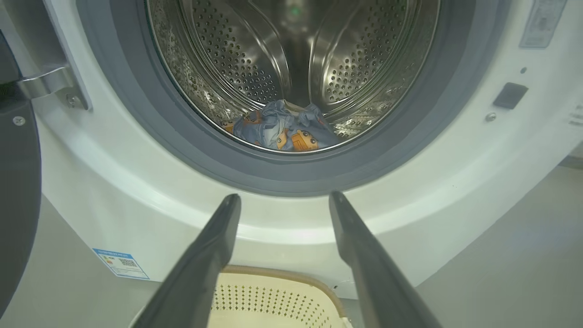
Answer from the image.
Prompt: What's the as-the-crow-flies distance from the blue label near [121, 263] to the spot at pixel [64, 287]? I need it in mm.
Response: Somewhere around 154 millimeters.

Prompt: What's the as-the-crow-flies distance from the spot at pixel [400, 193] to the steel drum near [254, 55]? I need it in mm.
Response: Somewhere around 395 millimeters.

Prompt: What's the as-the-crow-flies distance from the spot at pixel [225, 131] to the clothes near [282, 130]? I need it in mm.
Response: Somewhere around 93 millimeters.

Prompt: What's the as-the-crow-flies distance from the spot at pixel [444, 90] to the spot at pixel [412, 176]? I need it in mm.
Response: Somewhere around 101 millimeters.

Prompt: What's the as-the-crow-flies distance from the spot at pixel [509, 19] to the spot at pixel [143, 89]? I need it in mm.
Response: Somewhere around 294 millimeters.

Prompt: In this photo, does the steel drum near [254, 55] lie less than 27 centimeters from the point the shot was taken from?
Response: No.

